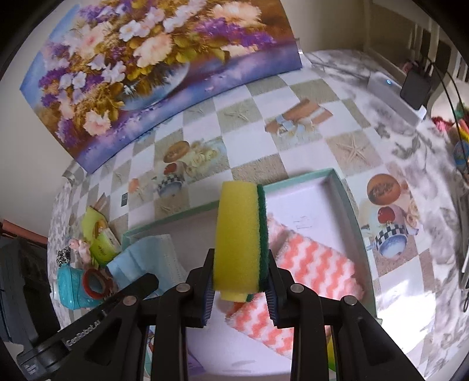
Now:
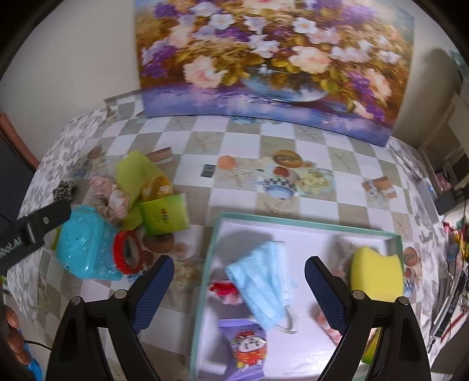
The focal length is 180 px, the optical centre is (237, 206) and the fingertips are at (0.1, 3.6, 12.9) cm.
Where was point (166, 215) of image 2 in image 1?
[102, 249]
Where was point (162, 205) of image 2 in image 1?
[97, 243]
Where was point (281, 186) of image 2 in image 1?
[171, 183]
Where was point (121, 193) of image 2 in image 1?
[84, 244]
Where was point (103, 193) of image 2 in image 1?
[76, 249]
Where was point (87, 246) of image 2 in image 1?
[66, 288]
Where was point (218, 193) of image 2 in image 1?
[132, 214]
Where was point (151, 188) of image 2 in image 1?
[95, 233]
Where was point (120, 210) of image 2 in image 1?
[85, 257]
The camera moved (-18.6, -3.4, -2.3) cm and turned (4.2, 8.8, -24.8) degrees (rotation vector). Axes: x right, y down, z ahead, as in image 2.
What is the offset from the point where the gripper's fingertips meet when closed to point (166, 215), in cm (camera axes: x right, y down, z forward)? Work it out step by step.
Match in image 1: (102, 249)
Lens distortion: too large to triangulate
Depth by eye ≈ 21.7 cm
Right of the camera ≈ -9.0 cm
Down from the camera ≈ 1.2 cm
Offset = (right, down, depth) - fingertips = (-9.0, 1.2, 21.7) - (0.1, 3.6, 12.9) = (-9.1, -2.4, 8.8) cm
Between the fingers? no
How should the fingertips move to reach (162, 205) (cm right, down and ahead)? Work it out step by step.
Match in image 1: (97, 243)
Lens distortion: too large to triangulate
Depth by eye ≈ 21.7 cm
Right of the camera ≈ -9.7 cm
Down from the camera ≈ -0.2 cm
Offset = (right, down, depth) - fingertips = (-9.7, -0.2, 21.7) - (0.1, 3.6, 12.9) = (-9.8, -3.8, 8.8) cm
Between the fingers? no
